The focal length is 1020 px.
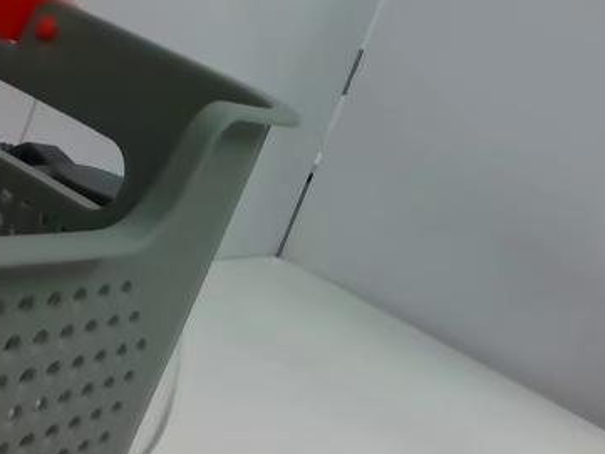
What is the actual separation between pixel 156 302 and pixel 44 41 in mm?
135

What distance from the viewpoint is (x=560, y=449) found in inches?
28.79

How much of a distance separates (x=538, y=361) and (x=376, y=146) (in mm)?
233

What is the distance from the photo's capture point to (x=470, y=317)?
2.925ft

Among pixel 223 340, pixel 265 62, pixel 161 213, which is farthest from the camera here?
pixel 265 62

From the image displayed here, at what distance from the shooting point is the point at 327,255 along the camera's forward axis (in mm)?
938

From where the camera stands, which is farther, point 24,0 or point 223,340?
point 223,340

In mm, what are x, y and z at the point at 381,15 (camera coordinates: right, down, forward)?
(70, -190, 918)

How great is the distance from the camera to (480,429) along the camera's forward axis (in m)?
0.703

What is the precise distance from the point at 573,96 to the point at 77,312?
2.245ft

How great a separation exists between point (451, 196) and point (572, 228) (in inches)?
4.10

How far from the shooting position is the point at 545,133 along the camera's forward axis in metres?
0.867

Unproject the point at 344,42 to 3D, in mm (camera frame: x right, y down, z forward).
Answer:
(37, -165, 911)

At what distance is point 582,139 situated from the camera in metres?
0.856

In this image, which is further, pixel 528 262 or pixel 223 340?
pixel 528 262

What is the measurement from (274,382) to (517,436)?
0.196 m

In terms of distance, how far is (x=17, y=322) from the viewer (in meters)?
0.226

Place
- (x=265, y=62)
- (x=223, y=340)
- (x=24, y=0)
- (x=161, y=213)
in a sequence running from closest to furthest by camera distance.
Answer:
(x=161, y=213)
(x=24, y=0)
(x=223, y=340)
(x=265, y=62)

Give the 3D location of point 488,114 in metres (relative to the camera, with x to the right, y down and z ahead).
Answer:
(0.160, -0.097, 0.884)

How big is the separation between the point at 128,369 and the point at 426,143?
65.0cm

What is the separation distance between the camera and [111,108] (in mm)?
355

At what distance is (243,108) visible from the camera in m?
0.269

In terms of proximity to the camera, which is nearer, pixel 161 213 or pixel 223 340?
pixel 161 213
